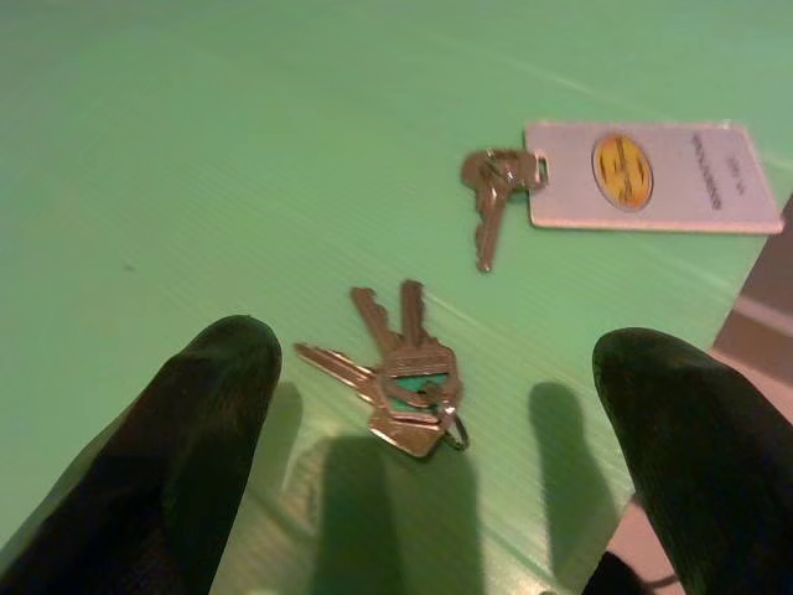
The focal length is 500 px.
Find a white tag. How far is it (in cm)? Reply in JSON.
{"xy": [644, 176], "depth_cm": 19.2}
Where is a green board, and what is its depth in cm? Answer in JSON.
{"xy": [187, 149], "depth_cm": 22.7}
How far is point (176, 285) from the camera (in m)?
0.188
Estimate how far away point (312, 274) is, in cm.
18.3
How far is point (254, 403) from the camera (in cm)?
9.0
